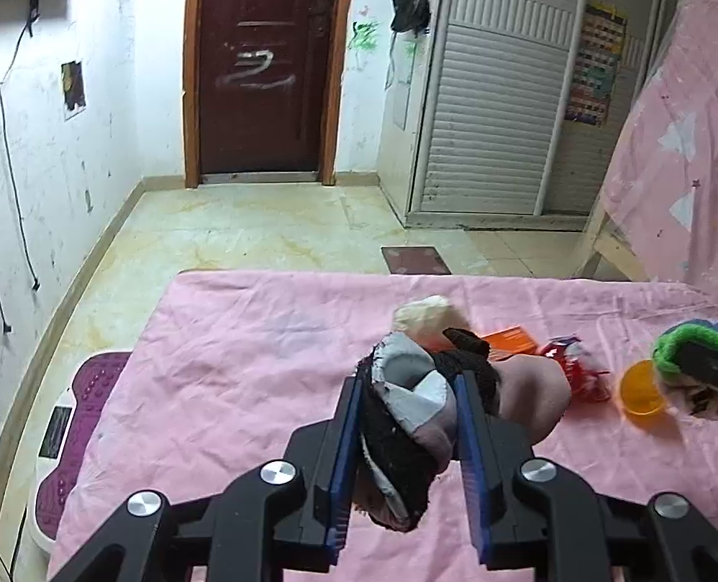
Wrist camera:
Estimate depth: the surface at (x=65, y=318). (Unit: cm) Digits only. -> 138.5
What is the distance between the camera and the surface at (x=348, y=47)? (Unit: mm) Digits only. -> 2197
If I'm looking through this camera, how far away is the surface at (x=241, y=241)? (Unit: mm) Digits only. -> 1997
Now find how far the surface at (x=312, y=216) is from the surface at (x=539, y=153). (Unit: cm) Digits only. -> 123.3
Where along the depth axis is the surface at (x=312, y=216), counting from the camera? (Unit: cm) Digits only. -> 225.2
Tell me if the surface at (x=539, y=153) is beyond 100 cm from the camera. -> yes
